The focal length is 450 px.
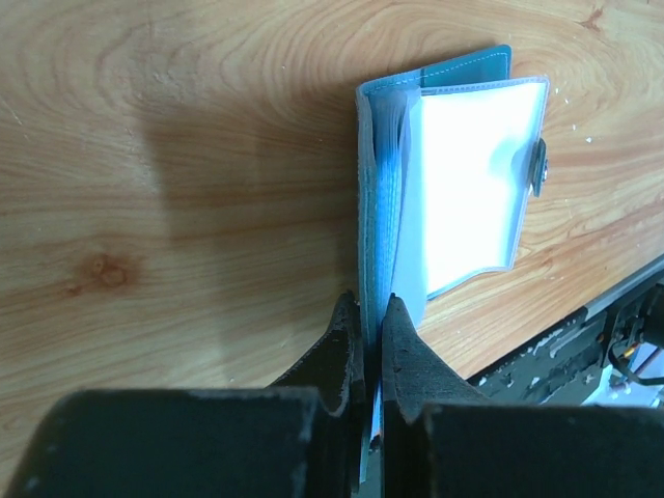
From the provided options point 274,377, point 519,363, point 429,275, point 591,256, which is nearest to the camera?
point 274,377

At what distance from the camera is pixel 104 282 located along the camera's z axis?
0.123 metres

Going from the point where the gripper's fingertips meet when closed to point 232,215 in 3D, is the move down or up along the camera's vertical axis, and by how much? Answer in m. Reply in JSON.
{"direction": "up", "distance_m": 0.029}

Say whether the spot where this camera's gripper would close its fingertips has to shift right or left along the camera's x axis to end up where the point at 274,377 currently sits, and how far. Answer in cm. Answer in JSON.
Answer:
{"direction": "left", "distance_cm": 3.5}

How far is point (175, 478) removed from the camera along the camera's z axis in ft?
0.101

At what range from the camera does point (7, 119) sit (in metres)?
0.101

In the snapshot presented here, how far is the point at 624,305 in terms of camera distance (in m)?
0.402

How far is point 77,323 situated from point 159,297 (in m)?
0.021

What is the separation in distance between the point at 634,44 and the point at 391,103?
0.738 ft

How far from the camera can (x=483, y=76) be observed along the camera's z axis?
0.592 ft

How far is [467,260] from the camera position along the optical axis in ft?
0.714

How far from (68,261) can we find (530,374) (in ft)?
1.030

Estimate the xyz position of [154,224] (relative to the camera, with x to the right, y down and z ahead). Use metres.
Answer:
(-0.047, -0.007, 0.126)

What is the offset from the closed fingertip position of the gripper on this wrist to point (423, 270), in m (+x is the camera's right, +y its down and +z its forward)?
(0.027, -0.009, 0.049)

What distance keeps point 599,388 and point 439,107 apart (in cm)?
42.5

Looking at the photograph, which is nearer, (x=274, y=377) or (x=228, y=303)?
(x=228, y=303)

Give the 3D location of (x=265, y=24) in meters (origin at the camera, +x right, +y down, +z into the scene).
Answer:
(-0.018, -0.062, 0.127)

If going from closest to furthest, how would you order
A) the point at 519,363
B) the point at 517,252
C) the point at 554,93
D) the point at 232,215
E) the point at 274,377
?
the point at 232,215 → the point at 274,377 → the point at 554,93 → the point at 517,252 → the point at 519,363

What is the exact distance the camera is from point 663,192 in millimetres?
399

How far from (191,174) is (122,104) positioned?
0.024m

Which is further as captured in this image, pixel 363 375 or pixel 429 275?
pixel 429 275

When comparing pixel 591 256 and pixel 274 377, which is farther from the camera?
pixel 591 256

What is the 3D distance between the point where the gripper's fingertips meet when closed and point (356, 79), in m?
0.076

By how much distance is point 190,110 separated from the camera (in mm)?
122

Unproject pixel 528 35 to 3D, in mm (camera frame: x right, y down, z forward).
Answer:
(91, -99, 200)

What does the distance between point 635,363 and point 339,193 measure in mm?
472

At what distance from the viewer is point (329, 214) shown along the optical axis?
161 millimetres
